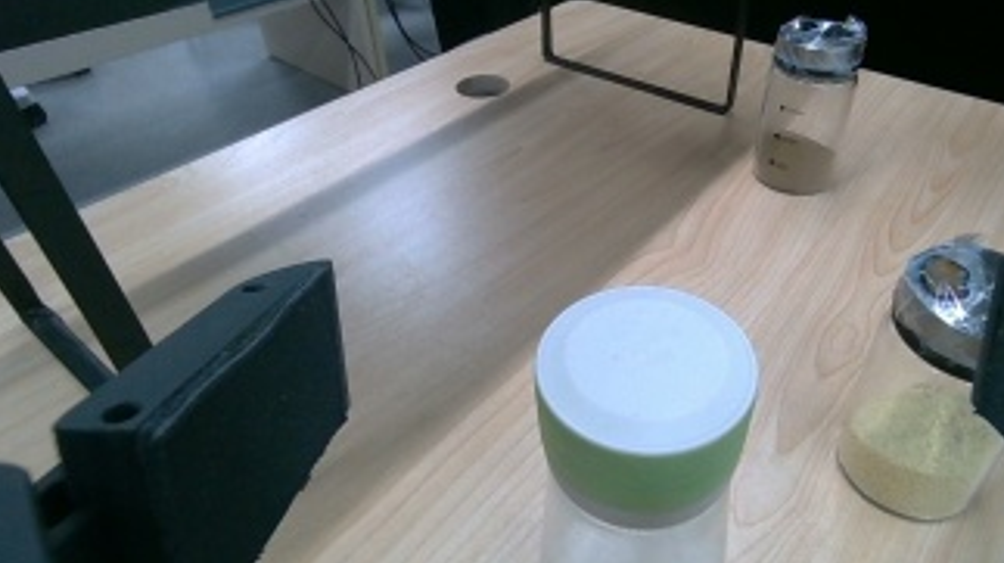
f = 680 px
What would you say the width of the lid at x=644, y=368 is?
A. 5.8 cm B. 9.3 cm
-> A. 5.8 cm
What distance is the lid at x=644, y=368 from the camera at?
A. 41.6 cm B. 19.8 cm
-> B. 19.8 cm
